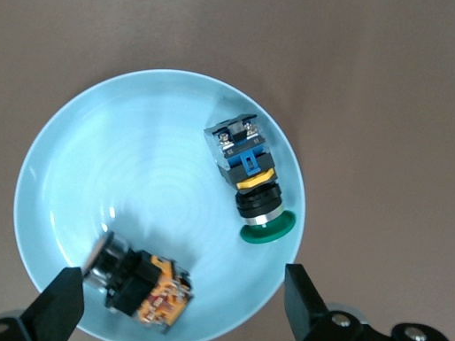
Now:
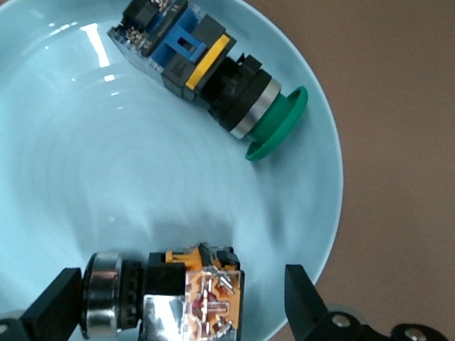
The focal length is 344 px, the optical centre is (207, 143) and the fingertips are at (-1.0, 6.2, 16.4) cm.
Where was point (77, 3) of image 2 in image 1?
[196, 87]
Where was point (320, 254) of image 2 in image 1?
[245, 313]
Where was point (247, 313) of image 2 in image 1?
[181, 320]
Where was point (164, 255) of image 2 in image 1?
[150, 256]
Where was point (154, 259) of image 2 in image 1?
[145, 256]
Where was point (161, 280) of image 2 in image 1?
[146, 272]
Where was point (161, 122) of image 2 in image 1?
[200, 182]
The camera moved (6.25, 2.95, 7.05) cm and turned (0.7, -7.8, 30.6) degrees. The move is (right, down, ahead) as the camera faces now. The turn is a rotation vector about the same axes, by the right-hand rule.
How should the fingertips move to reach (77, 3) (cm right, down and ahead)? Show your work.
Same point in image 1: (196, 87)
Lens distortion: small
Corrected for the turn = (196, 87) rotated by (-0.7, 7.8, -30.6) degrees = (215, 92)
Disparity in x = 215 - 77 = 138 px
Pixels from centre = 215 - 207 = 8 px
Depth = (focal length * move right - pixels from centre * move ahead) / disparity = (344 * 6.25 - 8 * 7.05) / 138 = (2150 - 56.4) / 138 = 2093.6 / 138 = 15.2 cm
Right of the camera = (x - centre x) * depth / focal length = (77 - 207) * 15.2 / 344 = -5.7 cm
Down from the camera = (y - centre y) * depth / focal length = (3 - 143) * 15.2 / 344 = -6.2 cm
From the fingertips = (right, down, depth) - fingertips = (-5.7, -6.2, 15.2) - (-1.0, 6.2, 16.4) = (-4.7, -12.4, -1.2) cm
Between the fingers? no
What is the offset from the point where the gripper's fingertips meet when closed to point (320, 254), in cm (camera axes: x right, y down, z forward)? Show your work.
Same point in image 1: (245, 313)
Lens distortion: small
Corrected for the turn = (245, 313) rotated by (-0.7, 7.8, -30.6) degrees = (379, 268)
Disparity in x = 379 - 320 = 59 px
Pixels from centre = 379 - 207 = 172 px
Depth = (focal length * move right - pixels from centre * move ahead) / disparity = (344 * 6.25 - 172 * 7.05) / 59 = (2150 - 1212.6) / 59 = 937.4 / 59 = 15.9 cm
Right of the camera = (x - centre x) * depth / focal length = (320 - 207) * 15.9 / 344 = 5.2 cm
Down from the camera = (y - centre y) * depth / focal length = (254 - 143) * 15.9 / 344 = 5.1 cm
From the fingertips = (right, down, depth) - fingertips = (5.2, 5.1, 15.9) - (-1.0, 6.2, 16.4) = (6.2, -1.1, -0.5) cm
Between the fingers? no
